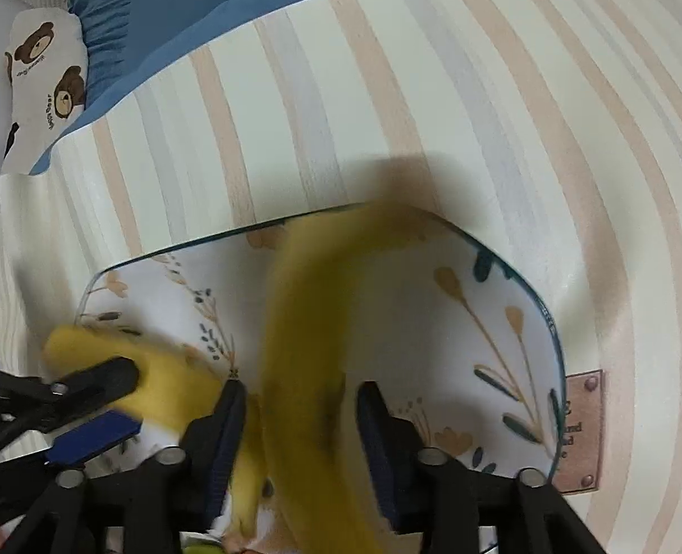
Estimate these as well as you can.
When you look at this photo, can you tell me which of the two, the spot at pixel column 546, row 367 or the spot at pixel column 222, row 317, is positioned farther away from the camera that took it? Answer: the spot at pixel column 222, row 317
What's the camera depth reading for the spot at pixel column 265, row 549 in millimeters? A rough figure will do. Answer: 134 mm
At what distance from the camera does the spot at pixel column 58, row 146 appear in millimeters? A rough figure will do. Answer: 154 mm
